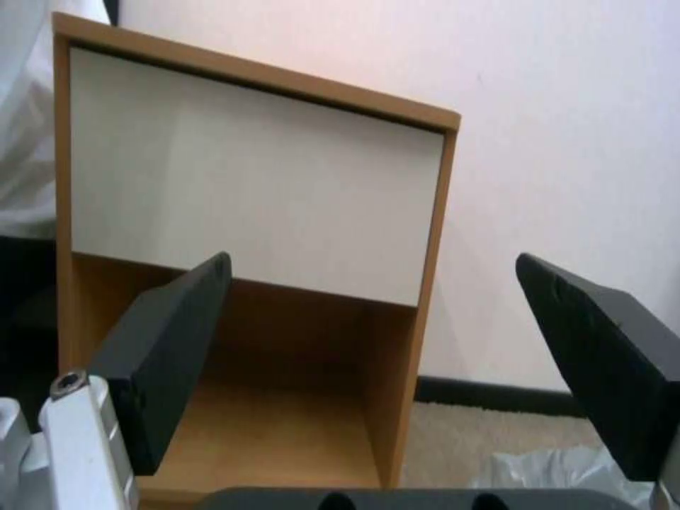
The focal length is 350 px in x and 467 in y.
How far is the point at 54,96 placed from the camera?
1.022 feet

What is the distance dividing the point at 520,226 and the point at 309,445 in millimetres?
558

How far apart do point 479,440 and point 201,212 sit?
659 mm

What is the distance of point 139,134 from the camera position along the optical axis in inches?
12.80

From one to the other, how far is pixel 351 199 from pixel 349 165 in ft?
0.09

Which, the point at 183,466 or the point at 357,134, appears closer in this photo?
the point at 357,134

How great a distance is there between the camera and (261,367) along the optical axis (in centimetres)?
64.9

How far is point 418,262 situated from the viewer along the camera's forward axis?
382 millimetres

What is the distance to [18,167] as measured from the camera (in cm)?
32.5

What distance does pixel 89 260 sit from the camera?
370 millimetres

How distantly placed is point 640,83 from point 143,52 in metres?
0.92

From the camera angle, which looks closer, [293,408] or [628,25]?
[293,408]

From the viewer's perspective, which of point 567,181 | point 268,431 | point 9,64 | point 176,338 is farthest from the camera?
point 567,181

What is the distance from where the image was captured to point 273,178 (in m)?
0.35

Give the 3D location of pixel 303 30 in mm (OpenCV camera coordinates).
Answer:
(-70, -305, 627)

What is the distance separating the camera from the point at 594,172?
0.75 meters

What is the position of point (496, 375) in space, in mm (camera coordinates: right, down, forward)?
(361, 213, 801)
